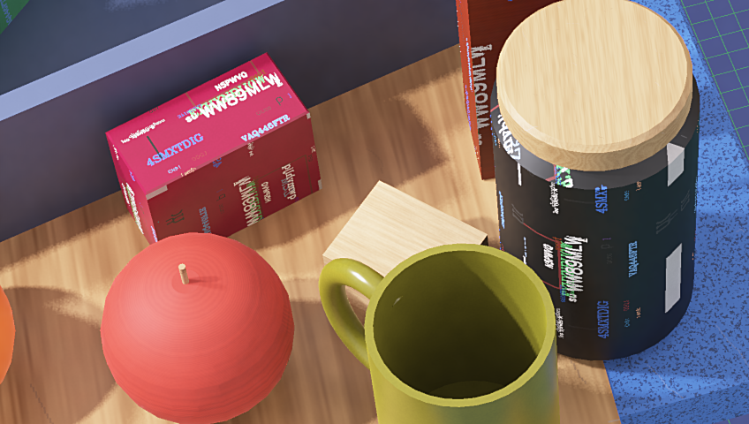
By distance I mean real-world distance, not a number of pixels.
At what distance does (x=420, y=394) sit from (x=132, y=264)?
14.3 cm

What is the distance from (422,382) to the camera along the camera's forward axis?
1032 millimetres

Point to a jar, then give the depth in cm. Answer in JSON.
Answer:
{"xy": [600, 170], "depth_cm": 93.9}

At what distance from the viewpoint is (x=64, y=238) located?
109.8 cm

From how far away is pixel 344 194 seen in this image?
1100mm

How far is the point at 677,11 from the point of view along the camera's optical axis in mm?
1139

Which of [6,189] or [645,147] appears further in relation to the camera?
[6,189]

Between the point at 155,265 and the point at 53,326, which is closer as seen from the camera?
the point at 155,265

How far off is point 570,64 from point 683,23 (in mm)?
198

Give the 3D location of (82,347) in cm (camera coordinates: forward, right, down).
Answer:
(106.9, -11.5, 5.3)

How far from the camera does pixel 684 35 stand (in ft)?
3.71

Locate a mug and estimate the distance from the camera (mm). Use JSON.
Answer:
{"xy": [450, 336], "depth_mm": 1014}

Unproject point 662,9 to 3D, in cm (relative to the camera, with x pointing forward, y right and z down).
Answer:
(114.0, 12.1, -8.5)

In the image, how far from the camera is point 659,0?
3.750ft

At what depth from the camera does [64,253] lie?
3.591 ft

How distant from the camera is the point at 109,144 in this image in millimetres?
1064

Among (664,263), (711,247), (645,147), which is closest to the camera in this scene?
(645,147)

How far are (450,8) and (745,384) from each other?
20.1 centimetres

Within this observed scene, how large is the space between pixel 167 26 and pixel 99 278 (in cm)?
10.7
